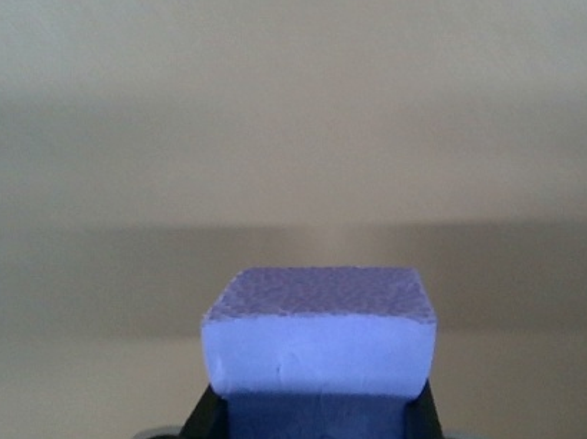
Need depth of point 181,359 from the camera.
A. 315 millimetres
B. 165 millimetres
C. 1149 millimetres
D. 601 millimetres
A. 315 millimetres

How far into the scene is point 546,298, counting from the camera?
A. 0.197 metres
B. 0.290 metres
B. 0.290 metres

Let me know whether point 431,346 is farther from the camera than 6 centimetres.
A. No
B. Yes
B. Yes

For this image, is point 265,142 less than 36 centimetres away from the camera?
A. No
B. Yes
B. Yes

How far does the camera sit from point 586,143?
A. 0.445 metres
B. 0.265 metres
B. 0.265 metres

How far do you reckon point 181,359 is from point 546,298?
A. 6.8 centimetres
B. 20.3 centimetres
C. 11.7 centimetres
B. 20.3 centimetres

